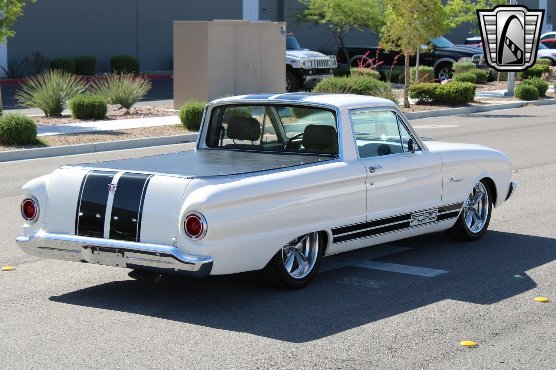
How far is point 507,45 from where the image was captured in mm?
19740

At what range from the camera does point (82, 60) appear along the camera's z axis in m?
34.8

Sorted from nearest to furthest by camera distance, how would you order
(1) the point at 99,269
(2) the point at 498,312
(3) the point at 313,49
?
(2) the point at 498,312 < (1) the point at 99,269 < (3) the point at 313,49

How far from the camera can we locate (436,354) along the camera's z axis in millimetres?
5095

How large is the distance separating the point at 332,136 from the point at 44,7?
3077 centimetres

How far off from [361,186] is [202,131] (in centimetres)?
192

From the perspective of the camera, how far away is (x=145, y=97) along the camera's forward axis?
1077 inches

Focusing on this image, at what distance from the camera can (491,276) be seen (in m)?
6.92

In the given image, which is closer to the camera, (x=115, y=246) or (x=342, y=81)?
(x=115, y=246)

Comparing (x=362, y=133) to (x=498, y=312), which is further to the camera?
(x=362, y=133)

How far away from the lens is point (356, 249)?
682cm

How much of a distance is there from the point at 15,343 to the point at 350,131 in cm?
325

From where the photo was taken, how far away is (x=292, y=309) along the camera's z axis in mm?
5925

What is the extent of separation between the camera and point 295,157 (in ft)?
23.0

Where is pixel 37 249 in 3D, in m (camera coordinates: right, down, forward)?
(-1.86, 0.50, 6.20)

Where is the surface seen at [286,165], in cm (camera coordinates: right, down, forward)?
(7, -15, 645)

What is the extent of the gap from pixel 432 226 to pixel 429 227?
0.14 ft

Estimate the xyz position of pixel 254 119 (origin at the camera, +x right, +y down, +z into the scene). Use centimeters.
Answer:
(-22, -62, 756)

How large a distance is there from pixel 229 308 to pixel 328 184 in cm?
127

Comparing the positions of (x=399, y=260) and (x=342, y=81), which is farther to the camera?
(x=342, y=81)

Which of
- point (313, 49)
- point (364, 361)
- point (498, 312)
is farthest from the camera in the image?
point (313, 49)

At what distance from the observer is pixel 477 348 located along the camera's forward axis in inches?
205

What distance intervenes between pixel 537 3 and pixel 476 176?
64.6 meters
